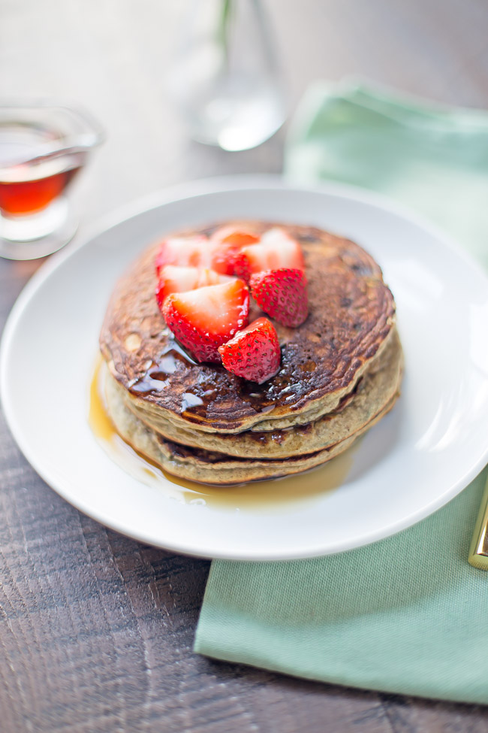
width of the top pancake at pixel [305, 348] (inches): 4.8
the strawberry piece at pixel [207, 316] width, estimated (inches): 1.2
